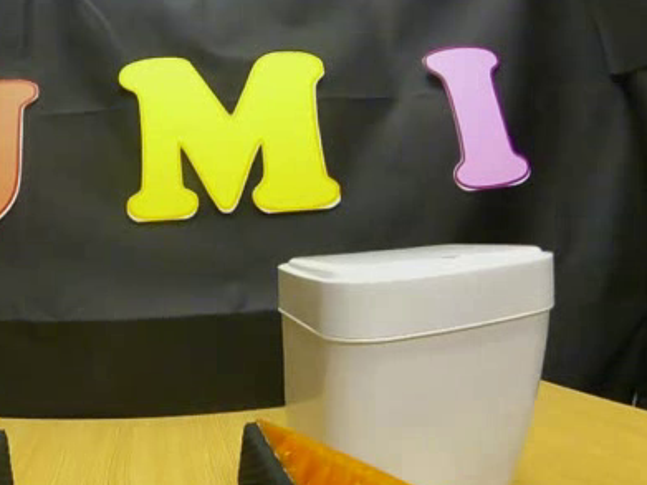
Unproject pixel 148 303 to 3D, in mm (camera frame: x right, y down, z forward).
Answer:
(-226, 94, 662)

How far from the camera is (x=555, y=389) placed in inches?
28.72

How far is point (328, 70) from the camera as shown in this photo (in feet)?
2.641

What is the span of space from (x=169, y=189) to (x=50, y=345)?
29.4 cm

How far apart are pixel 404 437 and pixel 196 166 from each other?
0.530 m

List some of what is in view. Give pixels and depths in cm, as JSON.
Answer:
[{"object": "white desktop garbage bin", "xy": [416, 371], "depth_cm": 31.6}]

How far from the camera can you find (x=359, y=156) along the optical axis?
797 mm

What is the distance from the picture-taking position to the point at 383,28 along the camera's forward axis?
33.36 inches

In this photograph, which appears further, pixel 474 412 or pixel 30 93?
pixel 30 93

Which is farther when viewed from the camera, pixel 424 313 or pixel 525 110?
pixel 525 110

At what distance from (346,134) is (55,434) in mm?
630

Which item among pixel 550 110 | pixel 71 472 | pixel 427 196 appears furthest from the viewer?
pixel 550 110

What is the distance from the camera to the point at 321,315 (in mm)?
327

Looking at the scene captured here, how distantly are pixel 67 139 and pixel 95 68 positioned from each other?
0.137 metres

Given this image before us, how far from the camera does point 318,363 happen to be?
0.339m

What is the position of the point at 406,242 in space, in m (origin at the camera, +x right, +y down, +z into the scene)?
(0.128, 0.001, 0.801)

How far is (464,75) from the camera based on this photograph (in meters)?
0.854

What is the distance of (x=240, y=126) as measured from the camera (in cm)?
74.5
